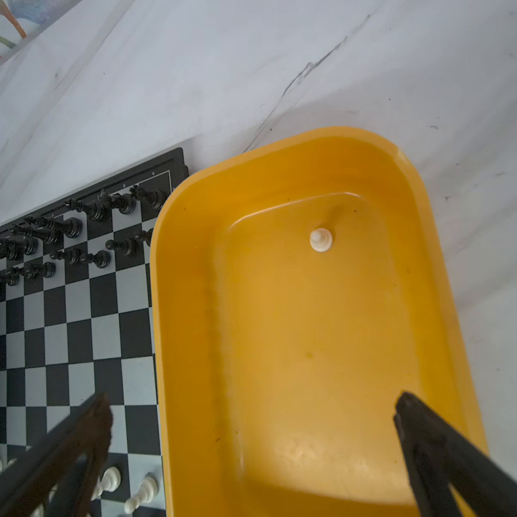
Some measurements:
A stop to keep the white pawn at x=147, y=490 from being dragged toward the gripper should go on which side of the white pawn, right or left, in the camera's view?
right
Which side, left or right, should the arm veer to deliberately nudge the white pawn?
left
